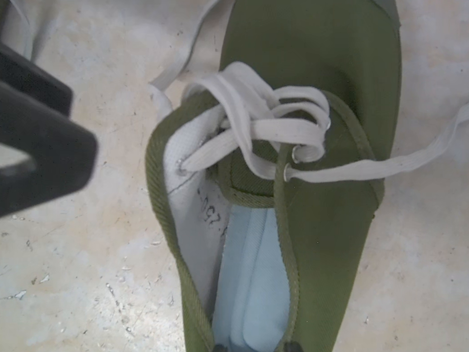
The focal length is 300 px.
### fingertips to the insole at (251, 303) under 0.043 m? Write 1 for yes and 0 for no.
0

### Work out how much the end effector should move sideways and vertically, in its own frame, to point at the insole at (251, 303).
0.004 m left; 0.037 m down

